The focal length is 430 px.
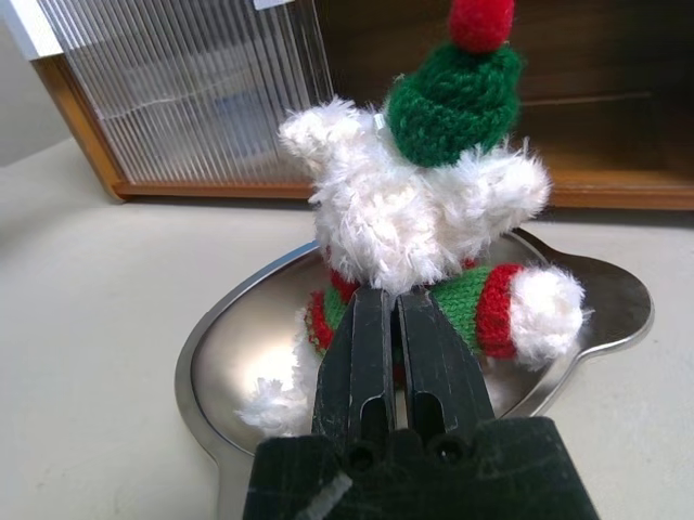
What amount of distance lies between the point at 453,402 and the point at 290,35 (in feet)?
0.848

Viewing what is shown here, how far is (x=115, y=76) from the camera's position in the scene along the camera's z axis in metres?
0.341

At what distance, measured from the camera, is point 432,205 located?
0.113 m

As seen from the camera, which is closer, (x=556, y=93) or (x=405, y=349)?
(x=405, y=349)

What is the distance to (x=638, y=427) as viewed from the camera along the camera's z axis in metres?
0.144

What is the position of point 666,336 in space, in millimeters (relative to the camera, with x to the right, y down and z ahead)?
(129, 30, 168)

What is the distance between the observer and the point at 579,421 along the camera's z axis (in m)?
0.150

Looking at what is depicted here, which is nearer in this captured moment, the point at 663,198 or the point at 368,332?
the point at 368,332

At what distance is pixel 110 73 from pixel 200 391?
0.302 m

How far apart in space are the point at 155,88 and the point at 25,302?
19.2 centimetres

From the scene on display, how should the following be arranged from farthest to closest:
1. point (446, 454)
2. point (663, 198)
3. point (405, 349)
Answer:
point (663, 198), point (405, 349), point (446, 454)

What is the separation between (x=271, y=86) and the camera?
0.951ft

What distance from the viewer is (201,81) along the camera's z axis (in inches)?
12.33

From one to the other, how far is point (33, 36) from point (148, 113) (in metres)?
0.095

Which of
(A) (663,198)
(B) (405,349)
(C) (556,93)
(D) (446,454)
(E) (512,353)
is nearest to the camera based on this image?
(D) (446,454)

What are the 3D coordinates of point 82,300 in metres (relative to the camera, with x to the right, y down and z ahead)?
(-0.185, 0.028, 0.303)

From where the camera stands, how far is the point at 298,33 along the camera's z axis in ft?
0.866

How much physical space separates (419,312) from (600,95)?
36.7 cm

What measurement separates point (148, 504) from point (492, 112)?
183 mm

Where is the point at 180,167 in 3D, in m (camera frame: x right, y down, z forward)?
(-0.143, -0.083, 0.375)

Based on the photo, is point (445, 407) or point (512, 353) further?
point (512, 353)

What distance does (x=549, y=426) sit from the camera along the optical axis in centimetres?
6.2

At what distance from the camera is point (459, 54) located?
0.101 metres
